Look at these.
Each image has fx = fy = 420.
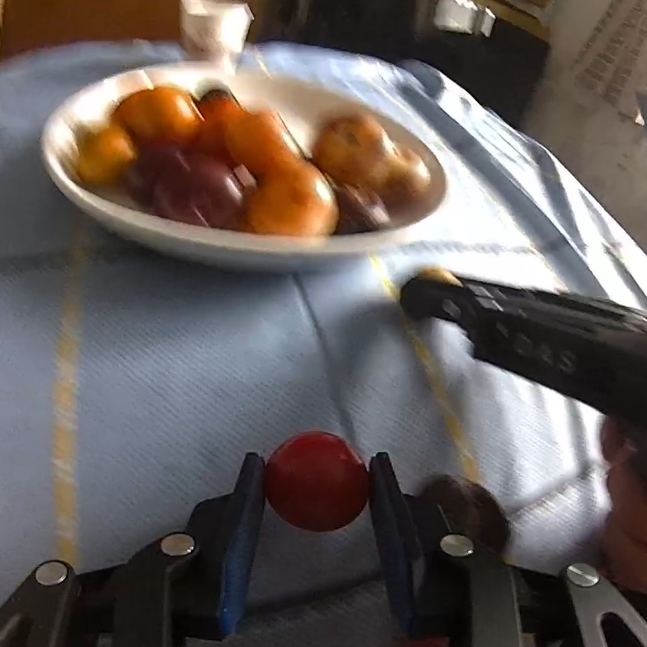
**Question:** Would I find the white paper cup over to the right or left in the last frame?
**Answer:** left

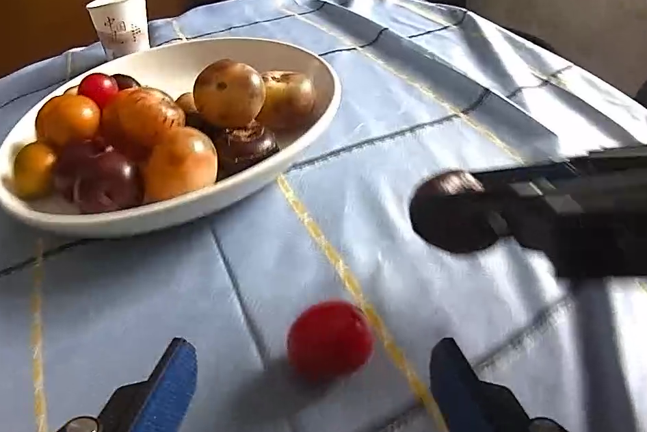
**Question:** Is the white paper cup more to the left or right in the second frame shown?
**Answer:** left

